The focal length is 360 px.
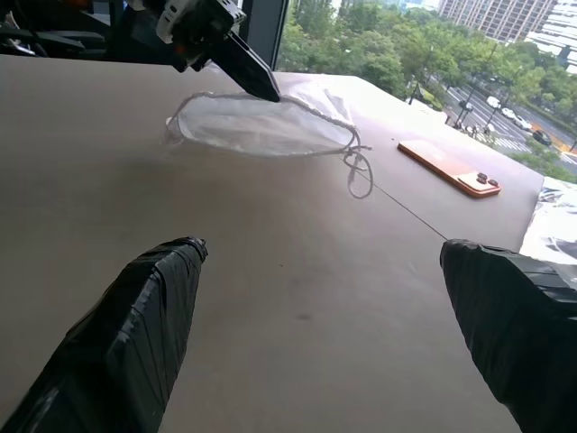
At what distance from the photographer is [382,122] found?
672mm

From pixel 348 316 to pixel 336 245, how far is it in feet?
0.269

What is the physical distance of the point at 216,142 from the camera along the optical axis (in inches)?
16.95

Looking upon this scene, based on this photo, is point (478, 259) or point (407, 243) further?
point (407, 243)

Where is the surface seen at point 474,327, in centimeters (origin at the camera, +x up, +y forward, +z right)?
(-2.6, 8.4, 4.5)

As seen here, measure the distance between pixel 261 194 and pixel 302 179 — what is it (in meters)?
0.062

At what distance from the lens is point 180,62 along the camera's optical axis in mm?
354

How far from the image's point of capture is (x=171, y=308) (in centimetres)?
7.8

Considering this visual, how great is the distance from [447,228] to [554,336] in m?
0.358

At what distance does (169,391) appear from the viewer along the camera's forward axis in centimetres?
7.6

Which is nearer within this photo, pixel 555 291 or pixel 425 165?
pixel 555 291

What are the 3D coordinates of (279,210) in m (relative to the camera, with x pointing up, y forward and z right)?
(0.007, 0.364, -0.003)

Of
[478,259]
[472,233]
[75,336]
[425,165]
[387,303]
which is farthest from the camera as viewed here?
[425,165]

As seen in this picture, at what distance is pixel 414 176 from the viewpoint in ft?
1.623

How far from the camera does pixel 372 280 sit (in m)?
0.305

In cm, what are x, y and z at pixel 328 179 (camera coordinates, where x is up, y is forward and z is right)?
(4.4, 43.1, 5.5)

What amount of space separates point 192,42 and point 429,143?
0.416 metres

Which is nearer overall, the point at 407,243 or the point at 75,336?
the point at 75,336

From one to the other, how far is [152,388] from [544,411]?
7.1 cm

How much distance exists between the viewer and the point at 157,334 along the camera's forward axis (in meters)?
0.069

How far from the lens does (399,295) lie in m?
0.296

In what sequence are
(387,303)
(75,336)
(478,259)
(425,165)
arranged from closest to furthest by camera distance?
(75,336)
(478,259)
(387,303)
(425,165)

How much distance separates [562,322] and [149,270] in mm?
76
